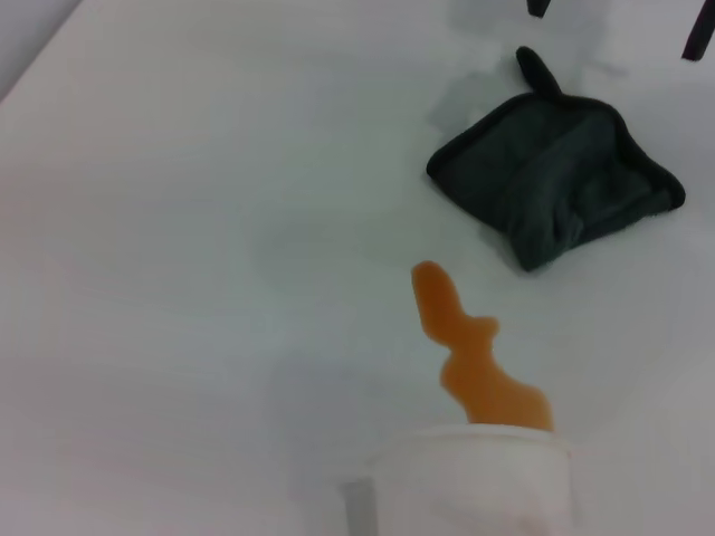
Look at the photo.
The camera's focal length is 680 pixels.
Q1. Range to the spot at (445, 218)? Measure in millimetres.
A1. The spot at (445, 218) sits about 362 mm away.

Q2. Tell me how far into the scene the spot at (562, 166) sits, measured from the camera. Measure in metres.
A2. Looks like 0.352 m.

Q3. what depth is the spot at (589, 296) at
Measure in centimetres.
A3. Roughly 32.9 cm from the viewpoint.

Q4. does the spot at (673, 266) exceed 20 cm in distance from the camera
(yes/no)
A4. yes

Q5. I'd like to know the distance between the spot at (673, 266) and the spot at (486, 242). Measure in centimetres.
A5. Roughly 9.0 cm.

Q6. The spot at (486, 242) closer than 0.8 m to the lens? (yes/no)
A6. yes

